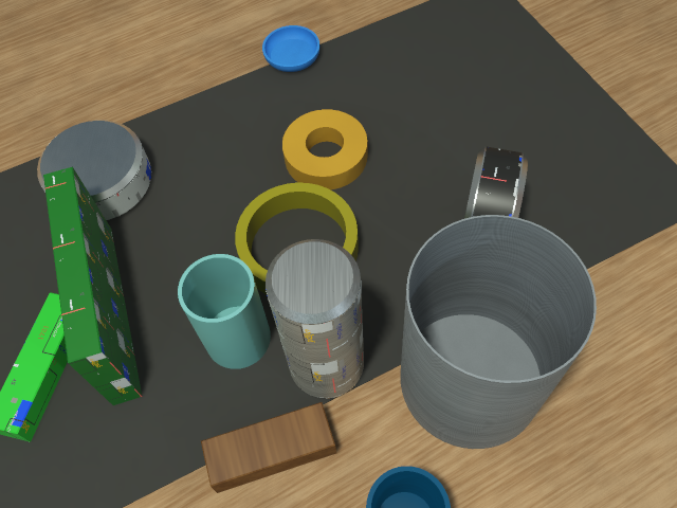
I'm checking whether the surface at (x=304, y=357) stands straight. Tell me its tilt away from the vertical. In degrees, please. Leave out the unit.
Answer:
0
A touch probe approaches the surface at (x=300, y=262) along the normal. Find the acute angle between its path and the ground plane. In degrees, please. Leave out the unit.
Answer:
90
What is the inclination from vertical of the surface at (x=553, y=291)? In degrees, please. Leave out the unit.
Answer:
0
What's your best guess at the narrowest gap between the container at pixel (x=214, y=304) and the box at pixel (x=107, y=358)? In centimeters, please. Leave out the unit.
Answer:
5.1
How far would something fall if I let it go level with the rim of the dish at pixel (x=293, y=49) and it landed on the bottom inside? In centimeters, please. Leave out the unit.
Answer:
1.1
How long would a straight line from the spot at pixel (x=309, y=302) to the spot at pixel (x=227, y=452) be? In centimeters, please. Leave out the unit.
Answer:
13.7
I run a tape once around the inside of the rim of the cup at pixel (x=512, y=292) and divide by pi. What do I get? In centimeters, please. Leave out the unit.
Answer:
9.8
